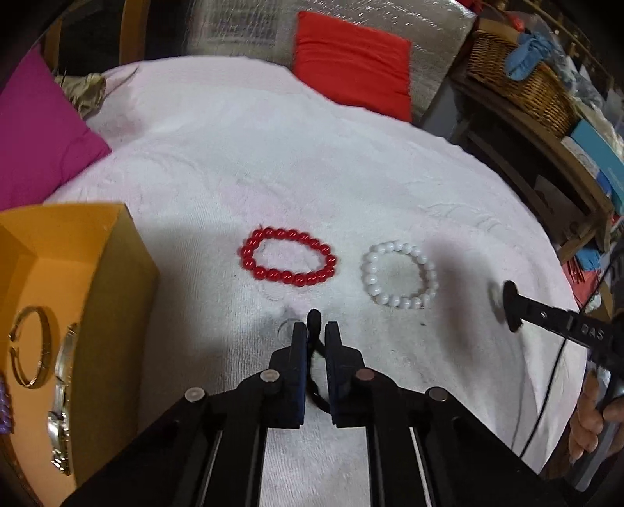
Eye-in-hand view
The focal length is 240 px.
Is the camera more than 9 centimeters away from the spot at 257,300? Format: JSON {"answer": true}
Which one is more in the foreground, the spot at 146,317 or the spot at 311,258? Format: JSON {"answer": "spot at 146,317"}
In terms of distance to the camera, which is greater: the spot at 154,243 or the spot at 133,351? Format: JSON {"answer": "spot at 154,243"}
